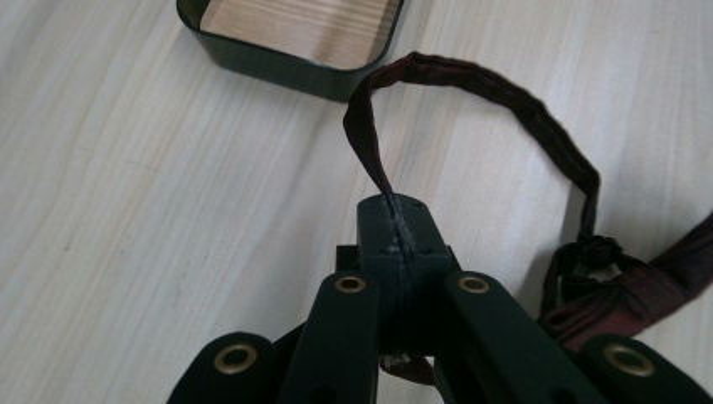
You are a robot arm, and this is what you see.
Query: Which of the spot at pixel (660, 268) and the spot at pixel (496, 91) is at the greater distance from the camera?
Result: the spot at pixel (496, 91)
Query: Where along the depth axis is the spot at pixel (439, 71), counting from the camera?
Result: approx. 18.3 cm
Query: Distance from camera: which is greater, the spot at pixel (589, 312) or the spot at pixel (438, 59)?
Result: the spot at pixel (438, 59)
Query: Could you estimate how far the spot at pixel (88, 53) is from the camera?
Result: approx. 19.1 cm
Query: Would you say the spot at pixel (649, 47) sits under 50 cm away from the camera? Yes or no?
Result: yes
